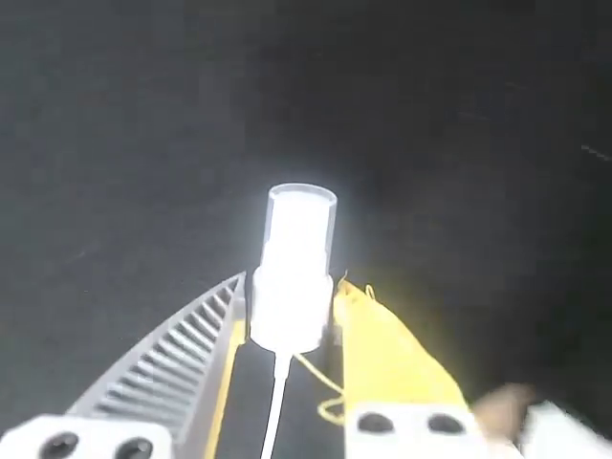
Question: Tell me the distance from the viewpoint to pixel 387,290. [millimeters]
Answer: 189mm

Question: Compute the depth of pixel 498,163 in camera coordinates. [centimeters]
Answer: 16.6cm

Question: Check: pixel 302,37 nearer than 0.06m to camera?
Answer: no

